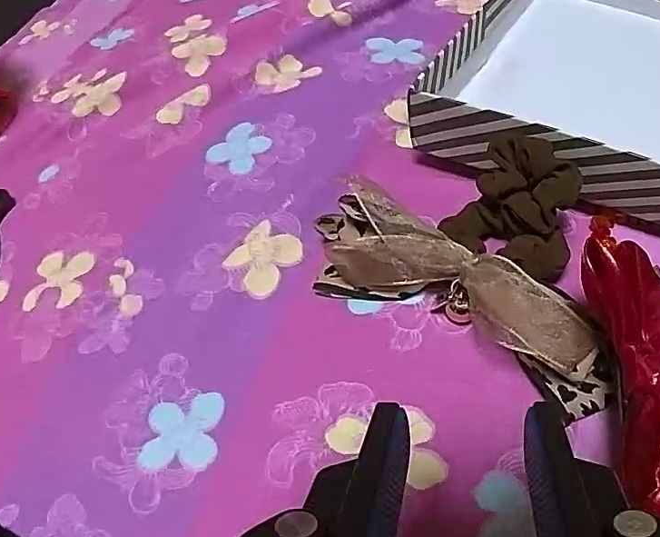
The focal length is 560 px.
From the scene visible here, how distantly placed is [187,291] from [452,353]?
0.128 m

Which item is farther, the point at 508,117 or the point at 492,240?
the point at 492,240

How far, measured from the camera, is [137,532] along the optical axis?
19.8cm

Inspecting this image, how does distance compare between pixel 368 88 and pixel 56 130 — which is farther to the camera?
pixel 56 130

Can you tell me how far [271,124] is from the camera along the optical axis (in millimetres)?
325

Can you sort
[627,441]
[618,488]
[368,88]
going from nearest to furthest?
[618,488]
[627,441]
[368,88]

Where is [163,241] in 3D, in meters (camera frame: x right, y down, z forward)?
(-0.088, -0.014, 0.286)

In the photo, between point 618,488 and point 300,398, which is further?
point 300,398

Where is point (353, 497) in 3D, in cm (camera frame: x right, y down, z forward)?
(0.3, 3.8, 8.9)

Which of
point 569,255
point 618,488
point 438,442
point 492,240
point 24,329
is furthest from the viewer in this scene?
point 24,329

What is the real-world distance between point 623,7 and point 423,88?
0.739 feet

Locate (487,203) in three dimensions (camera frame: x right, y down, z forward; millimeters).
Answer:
(68, -29, 236)

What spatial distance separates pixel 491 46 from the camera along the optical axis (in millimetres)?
318

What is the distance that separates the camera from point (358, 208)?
0.747 feet

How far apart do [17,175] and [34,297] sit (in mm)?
117

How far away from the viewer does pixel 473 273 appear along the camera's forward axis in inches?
8.17

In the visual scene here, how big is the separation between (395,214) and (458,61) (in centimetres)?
11.9

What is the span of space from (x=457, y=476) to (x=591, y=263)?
0.299 feet

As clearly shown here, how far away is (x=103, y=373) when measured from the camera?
24.5 cm

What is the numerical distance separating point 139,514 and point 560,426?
175mm

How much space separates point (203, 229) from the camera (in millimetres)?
284

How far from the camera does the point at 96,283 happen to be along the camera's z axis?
0.280 meters

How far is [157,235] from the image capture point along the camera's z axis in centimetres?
28.9
